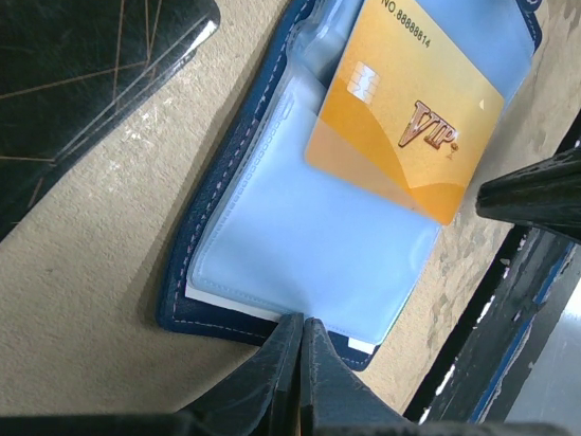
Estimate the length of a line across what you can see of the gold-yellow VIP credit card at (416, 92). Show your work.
True size ≈ 5.4 cm
Edge pixels: (373, 191), (444, 32)
Size in pixels = √((444 - 373)² + (191 - 32)²) = 174 px
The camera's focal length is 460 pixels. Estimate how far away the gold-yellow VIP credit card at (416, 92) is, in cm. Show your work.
Distance from the camera = focal length · true size / size in pixels = 460 · 5.4 / 174 = 14.3 cm
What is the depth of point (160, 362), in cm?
12.5
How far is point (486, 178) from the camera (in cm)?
21.6
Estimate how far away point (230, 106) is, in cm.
11.5
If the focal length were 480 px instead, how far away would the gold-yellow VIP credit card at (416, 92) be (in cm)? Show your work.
Distance from the camera = focal length · true size / size in pixels = 480 · 5.4 / 174 = 14.9 cm
